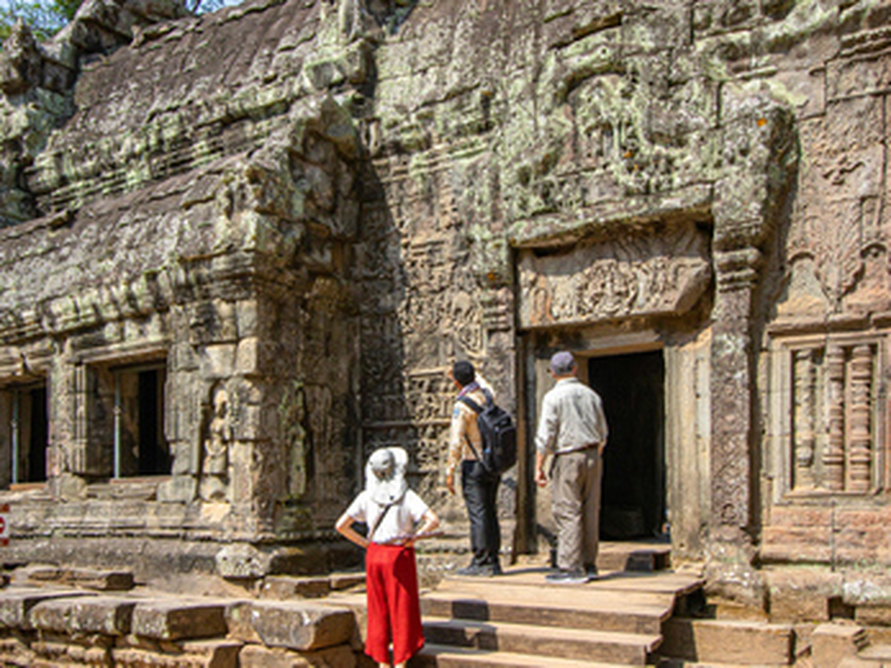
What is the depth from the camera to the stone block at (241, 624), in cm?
668.0
